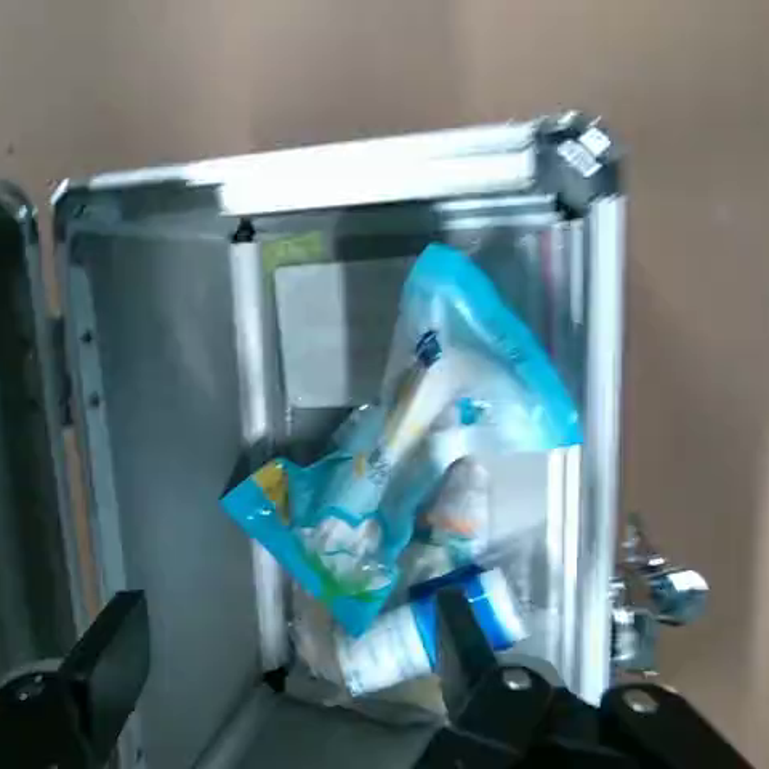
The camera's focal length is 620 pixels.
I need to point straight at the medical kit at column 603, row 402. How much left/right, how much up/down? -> 72 millimeters right, 52 millimeters up
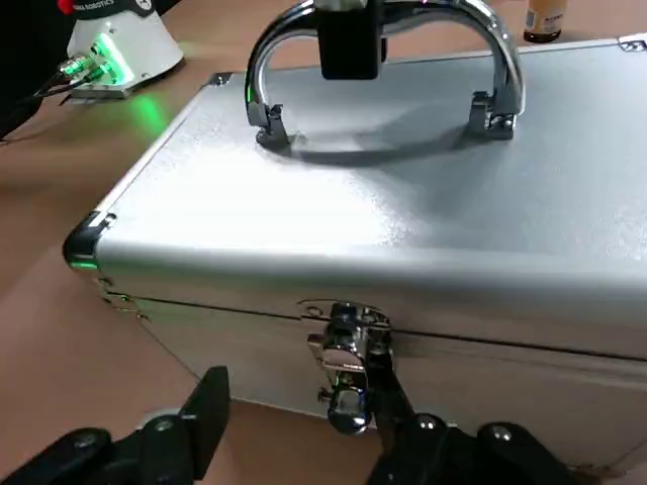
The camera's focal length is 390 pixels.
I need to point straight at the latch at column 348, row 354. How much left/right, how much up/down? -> 17 millimeters right, 19 millimeters up
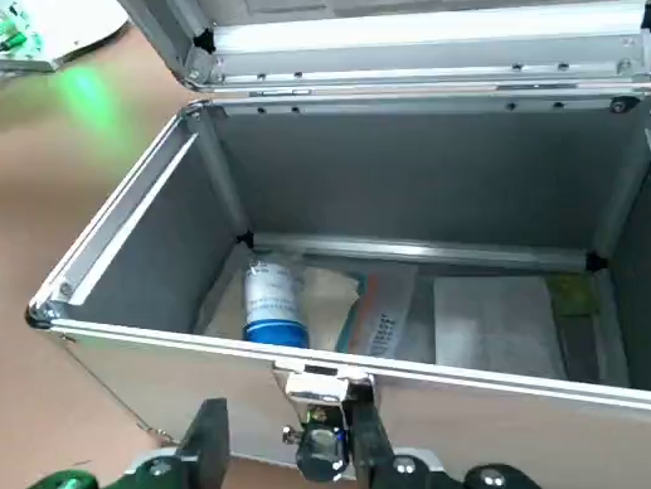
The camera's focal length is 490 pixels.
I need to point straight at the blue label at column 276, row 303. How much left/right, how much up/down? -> 15 millimeters left, 13 millimeters up
